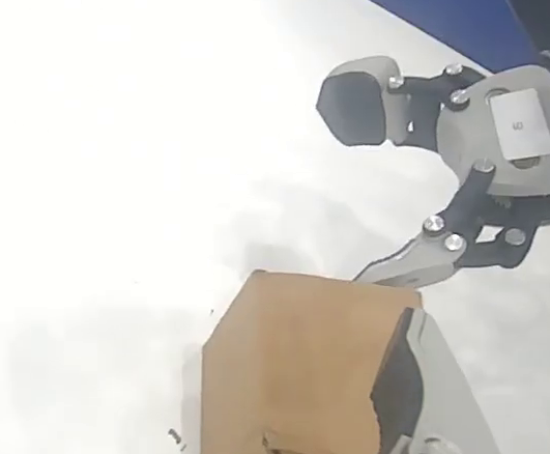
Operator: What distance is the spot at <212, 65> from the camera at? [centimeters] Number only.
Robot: 42.8
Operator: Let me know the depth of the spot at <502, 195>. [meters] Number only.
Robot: 0.249
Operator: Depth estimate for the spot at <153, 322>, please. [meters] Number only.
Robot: 0.269
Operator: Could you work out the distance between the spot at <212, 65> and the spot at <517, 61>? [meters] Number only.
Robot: 0.438
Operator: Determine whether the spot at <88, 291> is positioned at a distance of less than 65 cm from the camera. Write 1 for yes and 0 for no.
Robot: 1
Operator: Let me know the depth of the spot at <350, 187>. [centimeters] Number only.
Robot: 40.0
